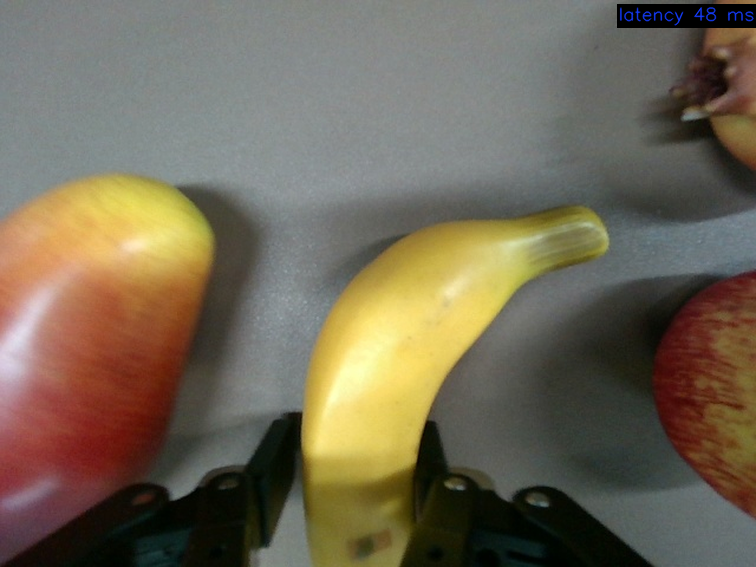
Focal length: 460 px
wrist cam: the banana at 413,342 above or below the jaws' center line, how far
53 mm up.
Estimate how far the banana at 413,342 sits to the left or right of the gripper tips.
19 mm right.
